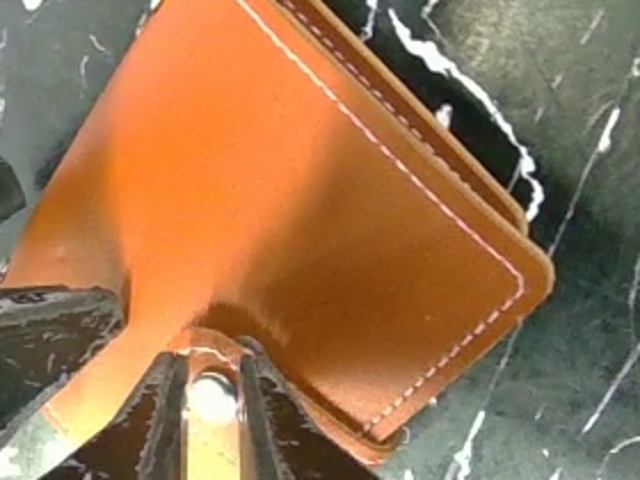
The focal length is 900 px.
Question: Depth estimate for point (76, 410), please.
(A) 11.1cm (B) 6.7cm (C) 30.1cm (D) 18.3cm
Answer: (D) 18.3cm

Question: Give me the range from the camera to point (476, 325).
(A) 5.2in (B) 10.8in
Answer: (A) 5.2in

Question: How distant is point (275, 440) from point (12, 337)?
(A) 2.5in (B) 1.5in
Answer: (A) 2.5in

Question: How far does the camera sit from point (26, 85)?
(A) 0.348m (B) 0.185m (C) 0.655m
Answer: (B) 0.185m

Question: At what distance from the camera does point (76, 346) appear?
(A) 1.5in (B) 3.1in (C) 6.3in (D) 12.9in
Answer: (C) 6.3in

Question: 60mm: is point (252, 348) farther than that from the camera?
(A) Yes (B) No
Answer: (A) Yes

